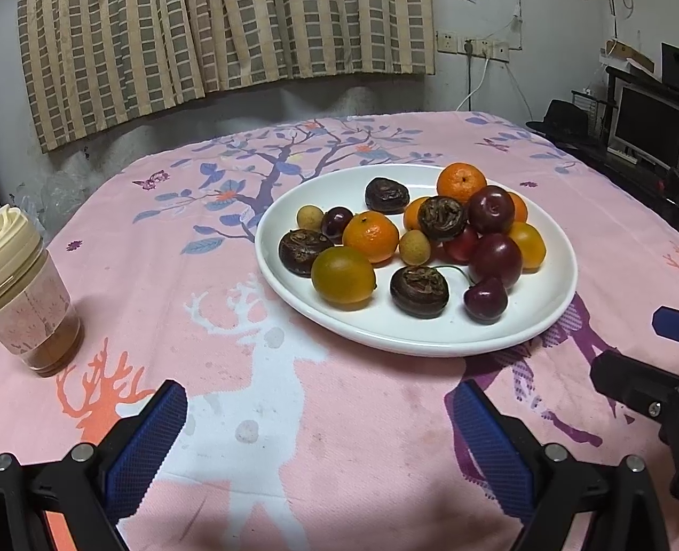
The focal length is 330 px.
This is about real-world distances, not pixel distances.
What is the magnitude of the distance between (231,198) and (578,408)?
402 mm

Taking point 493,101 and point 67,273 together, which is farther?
point 493,101

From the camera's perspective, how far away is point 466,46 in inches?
38.52

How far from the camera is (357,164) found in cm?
45.2

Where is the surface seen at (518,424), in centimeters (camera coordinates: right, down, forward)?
(5.0, 4.0, 7.4)

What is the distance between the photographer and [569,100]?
3.655ft

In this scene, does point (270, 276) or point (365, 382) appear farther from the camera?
point (270, 276)

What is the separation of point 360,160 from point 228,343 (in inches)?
13.69

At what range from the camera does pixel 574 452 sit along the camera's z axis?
0.126 meters

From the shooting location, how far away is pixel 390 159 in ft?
1.501

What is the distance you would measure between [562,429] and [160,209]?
0.465 m

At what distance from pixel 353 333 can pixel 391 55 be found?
3.324 feet

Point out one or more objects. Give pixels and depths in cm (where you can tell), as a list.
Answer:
- pink deer-print cloth [270,369]: 18.7 cm
- white oval plate [545,310]: 17.7 cm
- cream cap [0,250]
- cherry [485,302]: 18.9 cm

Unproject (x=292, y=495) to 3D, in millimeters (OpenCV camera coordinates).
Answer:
(-21, 102, 127)

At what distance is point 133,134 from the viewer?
933 millimetres

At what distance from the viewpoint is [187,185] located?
1.431 feet

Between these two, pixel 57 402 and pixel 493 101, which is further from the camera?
pixel 493 101

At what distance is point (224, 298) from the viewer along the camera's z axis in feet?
0.783
